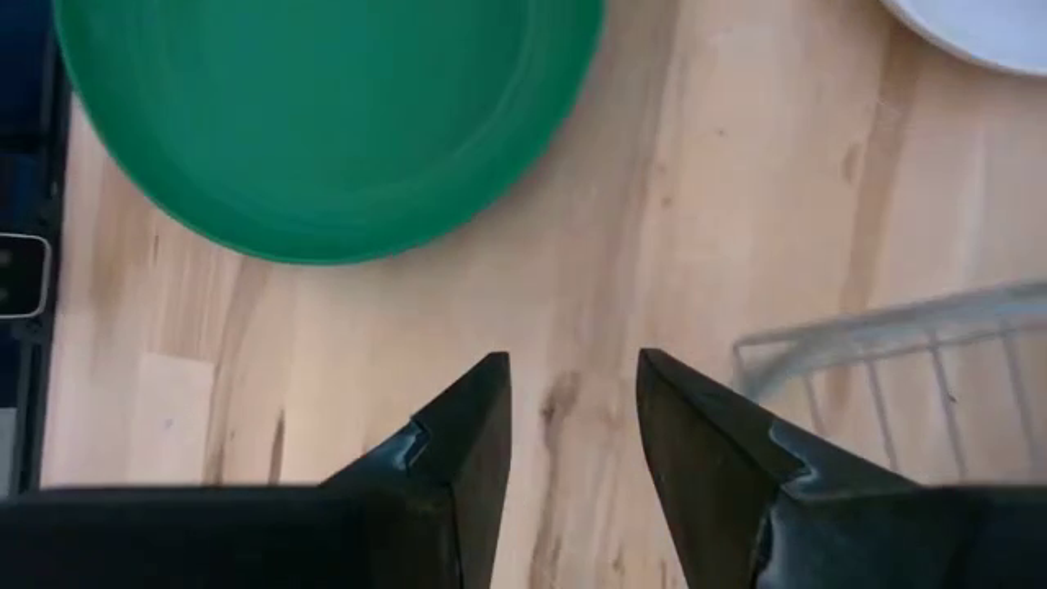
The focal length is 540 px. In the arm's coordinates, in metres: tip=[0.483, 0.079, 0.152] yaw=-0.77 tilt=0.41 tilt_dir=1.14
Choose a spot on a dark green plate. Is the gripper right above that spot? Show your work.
Dark green plate: at (321, 125)
Where the gripper would land: (592, 341)
Gap right in the image: about -0.133 m
Gap up in the image: about 0.107 m
Image right, in the arm's axes = (cos(yaw), sin(yaw)) = (cos(-0.77), sin(-0.77)) = (0.718, -0.696)
Image up, in the arm's axes = (-sin(yaw), cos(yaw)) = (0.696, 0.718)
Move = gap right * image right + gap up * image up = -0.133 * (0.718, -0.696) + 0.107 * (0.696, 0.718) = (-0.021, 0.169) m
New position = tip + move = (0.483, 0.079) + (-0.021, 0.169) = (0.462, 0.248) m
Distance to move = sqrt((-0.021)^2 + 0.169^2) = 0.170 m
Lined up (within 0.02 m)? 0.170 >= 0.02, so no
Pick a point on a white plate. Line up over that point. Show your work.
White plate: at (990, 31)
Where the gripper would land: (592, 341)
Gap right in the image: about 0.167 m
Gap up in the image: about 0.133 m
Image right, in the arm's axes = (cos(yaw), sin(yaw)) = (cos(-0.77), sin(-0.77)) = (0.718, -0.696)
Image up, in the arm's axes = (-sin(yaw), cos(yaw)) = (0.696, 0.718)
Move = gap right * image right + gap up * image up = 0.167 * (0.718, -0.696) + 0.133 * (0.696, 0.718) = (0.212, -0.021) m
New position = tip + move = (0.483, 0.079) + (0.212, -0.021) = (0.695, 0.058) m
Distance to move = sqrt(0.212^2 + (-0.021)^2) = 0.213 m
Lined up to begin with (within 0.02 m)? 0.213 >= 0.02, so no
